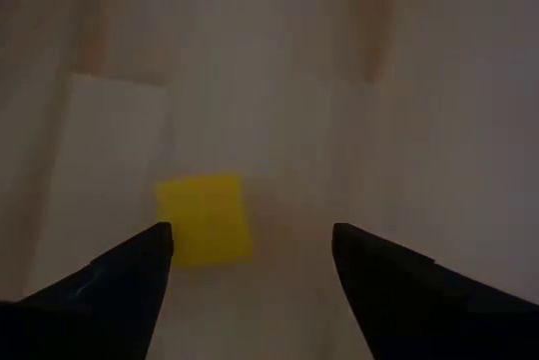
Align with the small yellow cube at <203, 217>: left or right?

left

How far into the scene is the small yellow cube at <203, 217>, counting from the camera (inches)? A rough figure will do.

4

